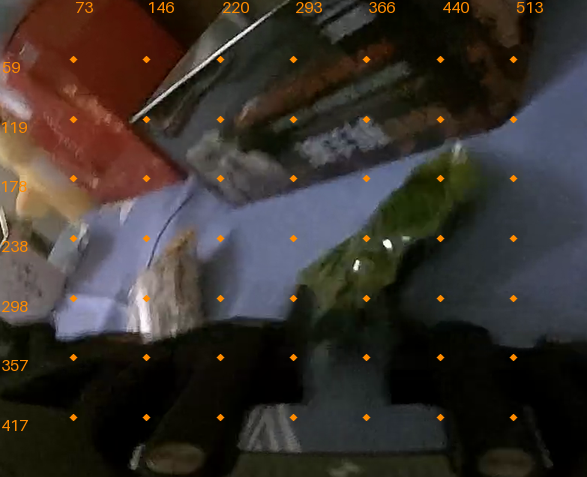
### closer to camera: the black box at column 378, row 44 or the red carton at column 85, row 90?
black box

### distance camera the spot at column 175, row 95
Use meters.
0.266

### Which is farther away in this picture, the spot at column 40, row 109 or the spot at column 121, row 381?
spot at column 40, row 109

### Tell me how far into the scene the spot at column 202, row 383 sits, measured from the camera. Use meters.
0.079

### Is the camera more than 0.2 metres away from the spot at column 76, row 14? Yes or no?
Yes.

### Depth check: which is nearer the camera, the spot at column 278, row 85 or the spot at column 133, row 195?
spot at column 278, row 85

